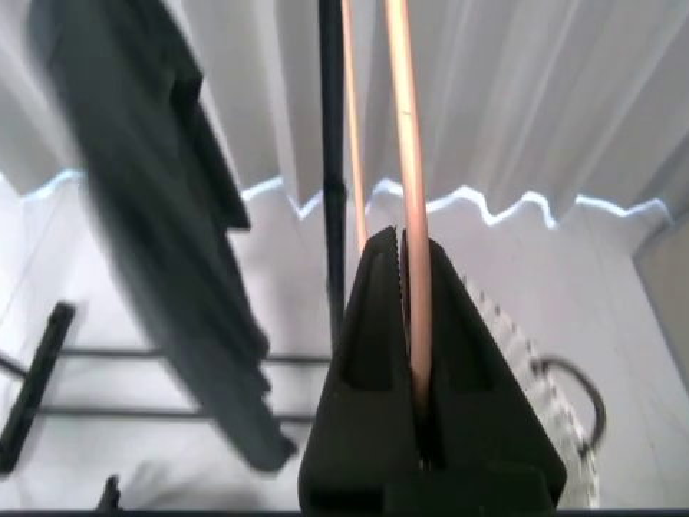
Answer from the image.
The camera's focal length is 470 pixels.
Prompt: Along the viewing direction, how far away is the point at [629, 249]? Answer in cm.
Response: 132.8 cm.

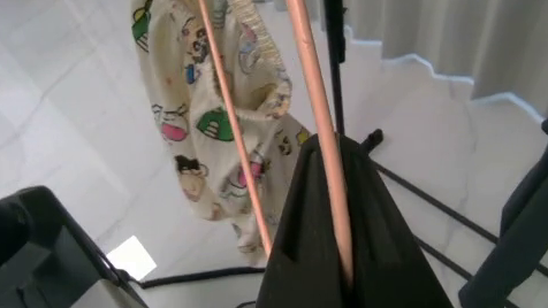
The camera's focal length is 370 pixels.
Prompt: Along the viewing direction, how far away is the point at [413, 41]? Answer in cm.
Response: 148.2 cm.

